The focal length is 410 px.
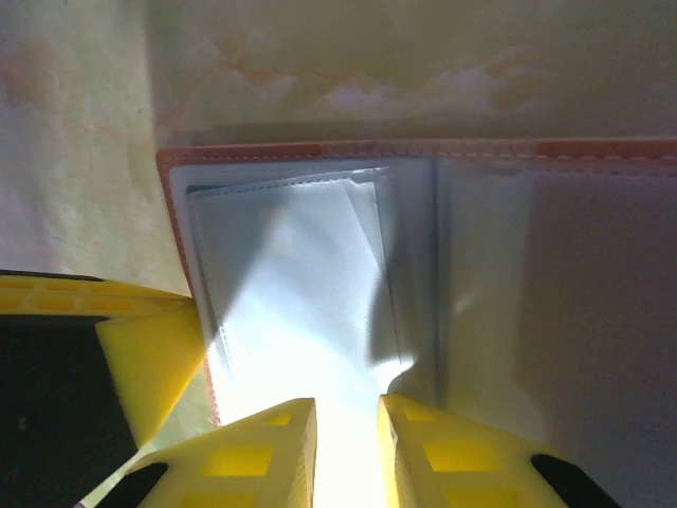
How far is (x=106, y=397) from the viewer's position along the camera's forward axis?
0.10 meters

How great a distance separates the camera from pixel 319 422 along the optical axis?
11.3 centimetres

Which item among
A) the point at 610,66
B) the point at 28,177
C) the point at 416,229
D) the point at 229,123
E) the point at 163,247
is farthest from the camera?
the point at 28,177

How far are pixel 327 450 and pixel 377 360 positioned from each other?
0.04 metres

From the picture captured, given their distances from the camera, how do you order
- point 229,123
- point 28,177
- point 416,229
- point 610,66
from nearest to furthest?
point 610,66, point 416,229, point 229,123, point 28,177

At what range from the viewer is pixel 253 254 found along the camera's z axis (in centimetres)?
9.8

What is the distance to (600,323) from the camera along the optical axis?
0.07m

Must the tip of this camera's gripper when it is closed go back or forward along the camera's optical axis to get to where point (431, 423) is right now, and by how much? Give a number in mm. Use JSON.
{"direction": "back", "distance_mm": 18}

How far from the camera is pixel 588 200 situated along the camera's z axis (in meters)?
0.07

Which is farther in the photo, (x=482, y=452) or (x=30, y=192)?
(x=30, y=192)

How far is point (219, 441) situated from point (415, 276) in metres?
0.05

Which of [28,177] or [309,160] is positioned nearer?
[309,160]

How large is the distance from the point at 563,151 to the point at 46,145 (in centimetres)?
18.5

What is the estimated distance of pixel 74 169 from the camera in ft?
0.52

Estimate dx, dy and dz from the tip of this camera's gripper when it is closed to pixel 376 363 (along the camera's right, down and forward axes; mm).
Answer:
(6, -11, 4)

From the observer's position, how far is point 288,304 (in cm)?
10.1

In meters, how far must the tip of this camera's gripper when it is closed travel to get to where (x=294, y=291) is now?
0.03

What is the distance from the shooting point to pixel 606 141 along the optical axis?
0.210ft

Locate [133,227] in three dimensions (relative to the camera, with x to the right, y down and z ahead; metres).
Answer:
(-0.074, -0.010, 0.146)

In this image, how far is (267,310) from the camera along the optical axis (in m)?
0.10

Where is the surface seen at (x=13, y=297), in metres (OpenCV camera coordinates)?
(-0.083, 0.011, 0.102)

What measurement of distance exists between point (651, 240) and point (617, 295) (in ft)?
0.03

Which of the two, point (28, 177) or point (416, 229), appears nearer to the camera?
point (416, 229)

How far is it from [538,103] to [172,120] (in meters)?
0.10

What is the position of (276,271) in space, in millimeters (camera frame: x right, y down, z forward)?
(-15, 4, 97)

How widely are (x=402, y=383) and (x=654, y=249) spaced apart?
56 mm

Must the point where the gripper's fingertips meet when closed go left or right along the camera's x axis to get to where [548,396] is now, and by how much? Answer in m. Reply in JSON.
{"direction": "right", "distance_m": 0.039}
